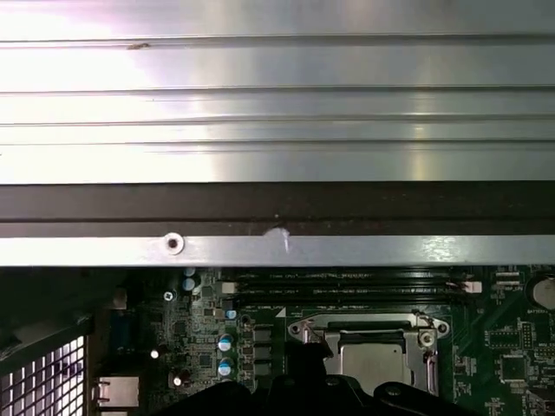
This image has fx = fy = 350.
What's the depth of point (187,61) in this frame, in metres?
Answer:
about 0.257 metres
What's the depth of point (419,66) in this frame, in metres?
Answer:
about 0.250 metres
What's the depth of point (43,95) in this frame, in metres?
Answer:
about 0.258 metres
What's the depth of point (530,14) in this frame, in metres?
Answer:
about 0.248 metres
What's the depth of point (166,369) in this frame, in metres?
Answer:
about 0.220 metres
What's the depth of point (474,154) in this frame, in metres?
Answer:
about 0.246 metres
